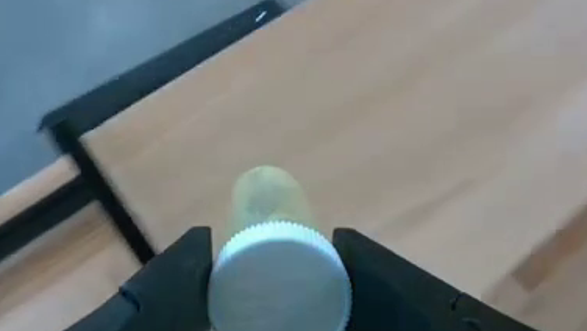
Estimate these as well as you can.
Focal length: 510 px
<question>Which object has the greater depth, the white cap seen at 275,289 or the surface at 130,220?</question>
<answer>The surface at 130,220.</answer>
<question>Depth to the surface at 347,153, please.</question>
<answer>289 millimetres.</answer>
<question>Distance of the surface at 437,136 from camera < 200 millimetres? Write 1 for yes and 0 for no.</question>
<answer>0</answer>
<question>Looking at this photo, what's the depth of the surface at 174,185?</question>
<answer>266 millimetres.</answer>
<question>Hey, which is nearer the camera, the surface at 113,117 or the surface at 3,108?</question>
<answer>The surface at 113,117.</answer>
